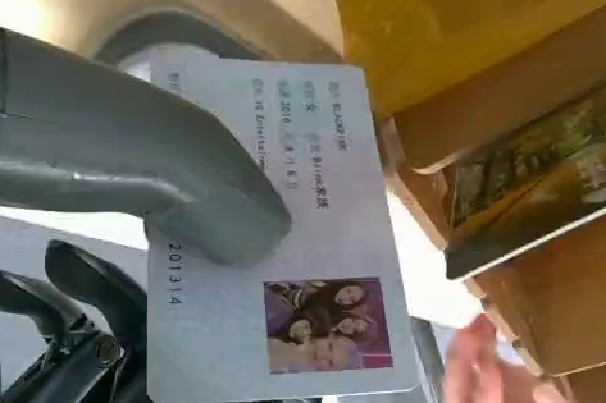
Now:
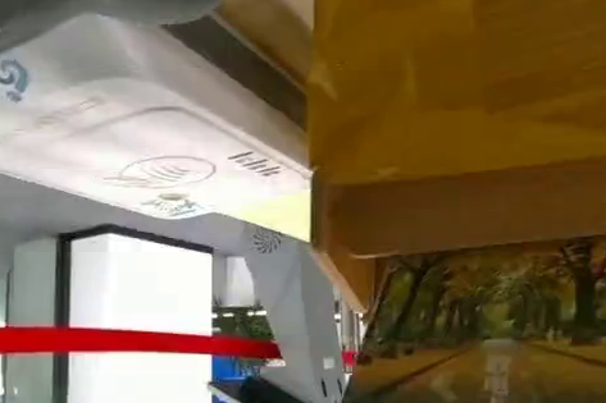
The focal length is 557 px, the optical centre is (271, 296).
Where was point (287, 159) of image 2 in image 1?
hidden
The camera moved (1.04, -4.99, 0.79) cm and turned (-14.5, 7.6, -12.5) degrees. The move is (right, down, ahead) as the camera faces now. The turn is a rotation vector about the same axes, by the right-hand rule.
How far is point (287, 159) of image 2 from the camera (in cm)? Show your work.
In image 1: hidden, so can't triangulate
Depth ~ 17.5 cm
